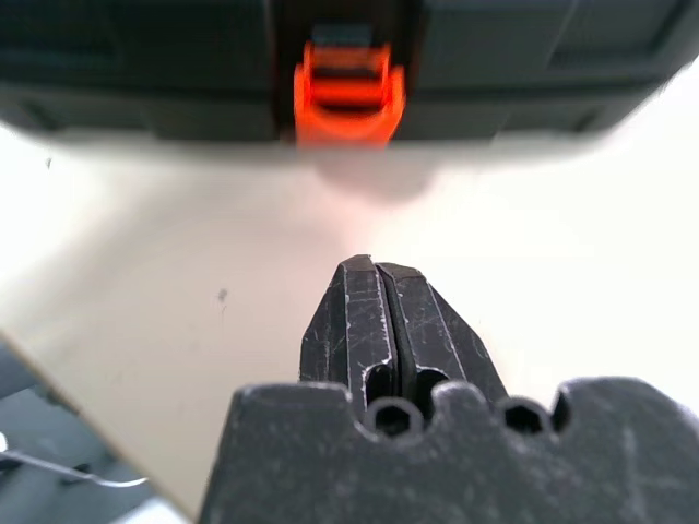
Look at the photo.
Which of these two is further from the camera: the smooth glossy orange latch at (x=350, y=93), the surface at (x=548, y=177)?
surface at (x=548, y=177)
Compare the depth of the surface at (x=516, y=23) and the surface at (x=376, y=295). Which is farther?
surface at (x=516, y=23)
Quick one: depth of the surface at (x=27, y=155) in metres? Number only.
0.143
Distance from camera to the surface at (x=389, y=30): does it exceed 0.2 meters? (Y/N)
N
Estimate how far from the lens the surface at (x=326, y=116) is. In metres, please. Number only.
0.122
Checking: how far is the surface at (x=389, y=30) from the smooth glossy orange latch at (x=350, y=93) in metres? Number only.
0.019
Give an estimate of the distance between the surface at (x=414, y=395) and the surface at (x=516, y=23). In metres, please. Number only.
0.100
